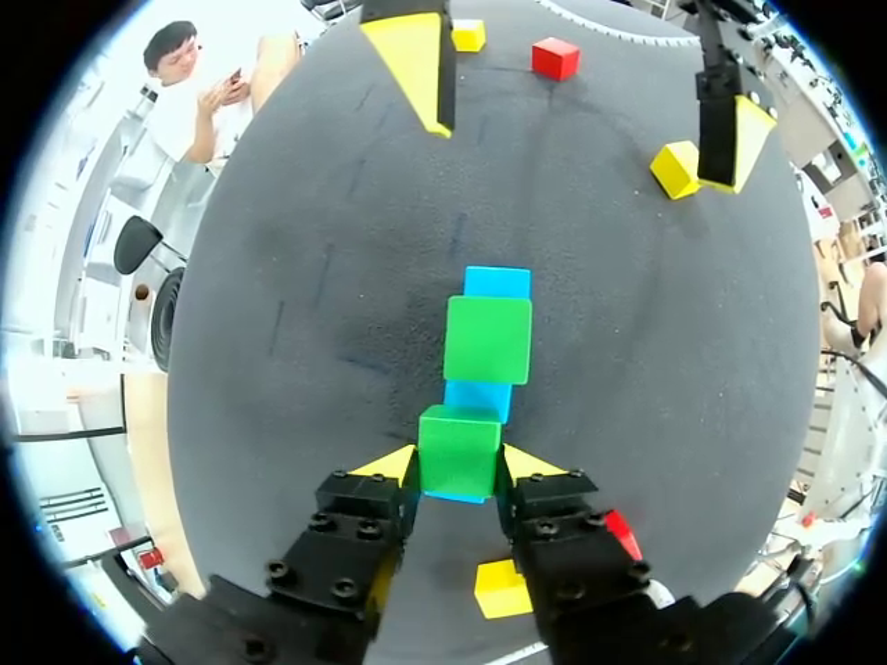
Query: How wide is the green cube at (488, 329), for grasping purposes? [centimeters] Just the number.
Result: 3.0
